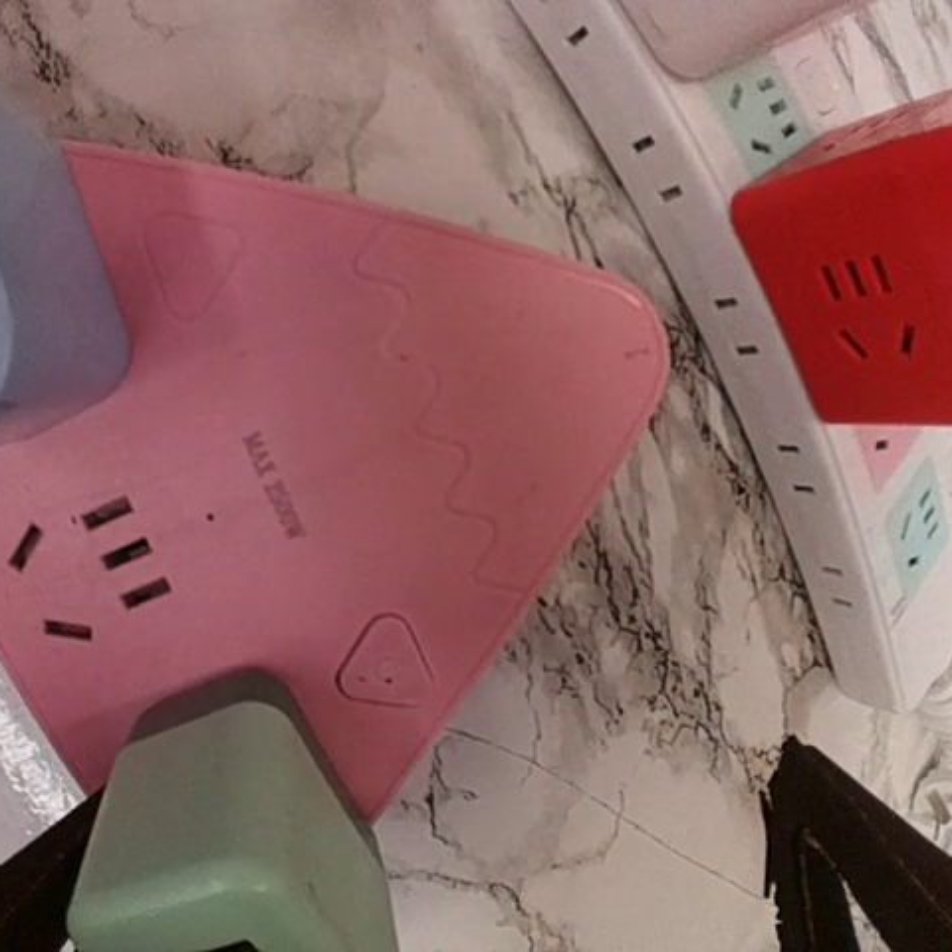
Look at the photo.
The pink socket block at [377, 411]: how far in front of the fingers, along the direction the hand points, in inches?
0.9 in.
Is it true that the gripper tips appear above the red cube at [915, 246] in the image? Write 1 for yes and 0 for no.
0.
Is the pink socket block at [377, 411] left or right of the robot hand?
Left.
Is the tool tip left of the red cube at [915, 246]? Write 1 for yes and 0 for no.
1
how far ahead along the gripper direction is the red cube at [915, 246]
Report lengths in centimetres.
4.4 cm.
